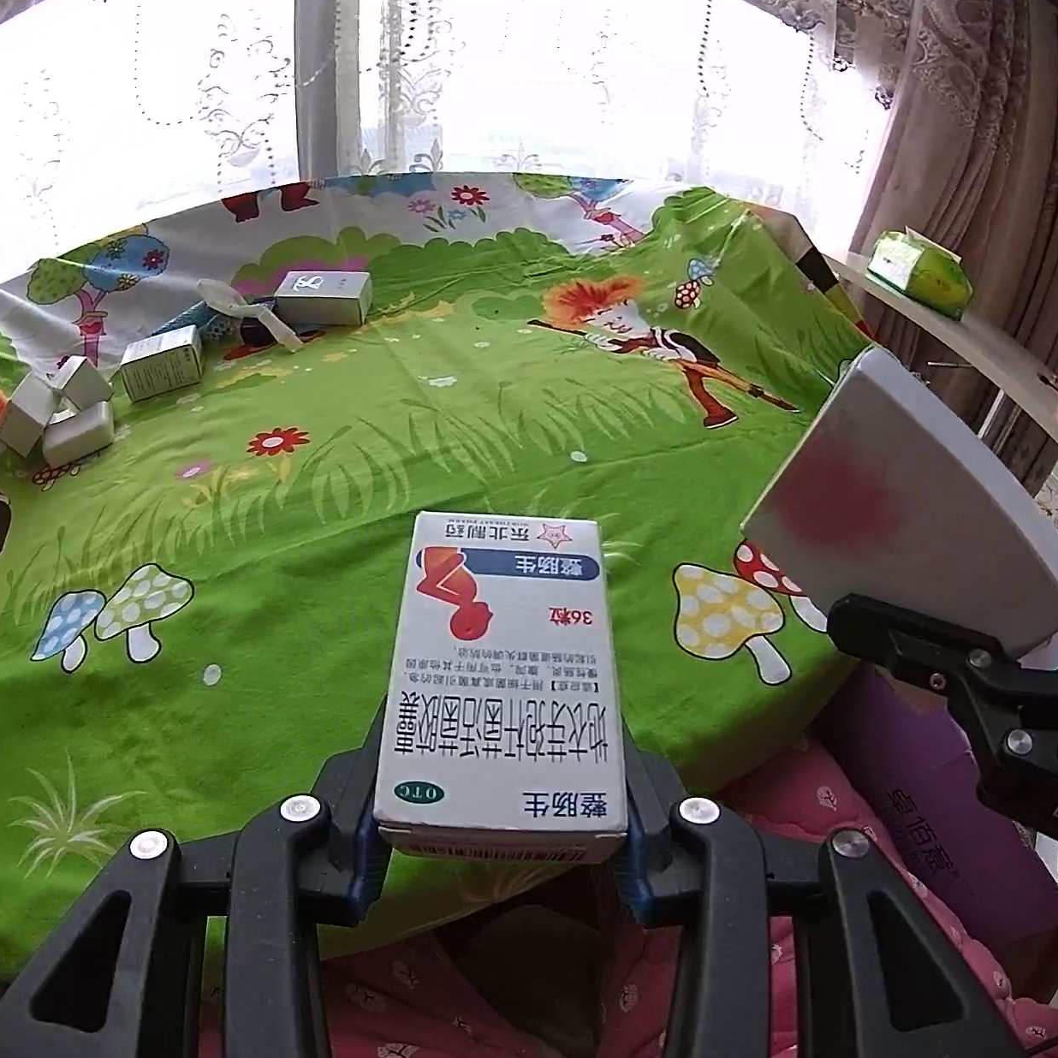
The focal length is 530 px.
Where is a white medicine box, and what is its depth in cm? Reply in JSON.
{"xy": [501, 664], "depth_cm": 9.2}
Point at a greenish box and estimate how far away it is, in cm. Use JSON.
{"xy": [163, 367], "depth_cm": 35.3}
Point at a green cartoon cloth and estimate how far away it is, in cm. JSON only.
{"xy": [334, 492], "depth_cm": 28.1}
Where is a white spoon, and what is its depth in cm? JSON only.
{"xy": [238, 307], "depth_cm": 39.9}
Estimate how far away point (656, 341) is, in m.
0.449
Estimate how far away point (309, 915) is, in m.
0.062
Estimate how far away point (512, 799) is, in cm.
7.7
